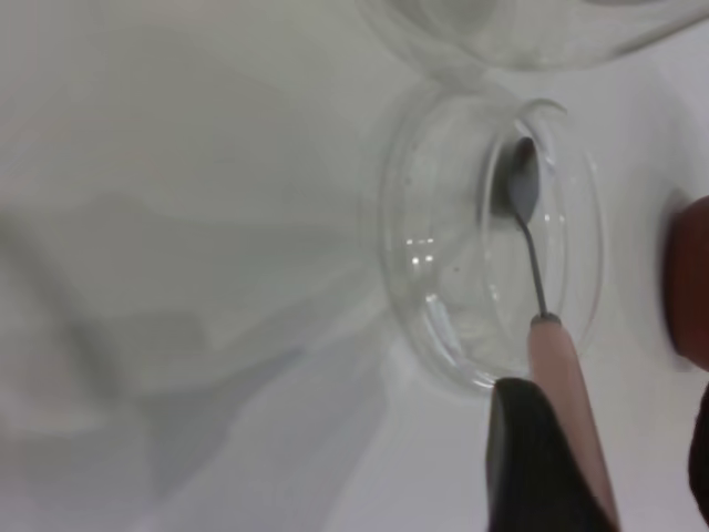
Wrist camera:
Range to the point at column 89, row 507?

11.8 centimetres

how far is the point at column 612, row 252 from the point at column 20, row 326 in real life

24.1 centimetres

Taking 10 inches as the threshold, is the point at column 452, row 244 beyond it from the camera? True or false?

false

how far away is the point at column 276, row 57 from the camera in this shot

15.3 centimetres

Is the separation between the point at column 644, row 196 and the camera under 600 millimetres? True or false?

true

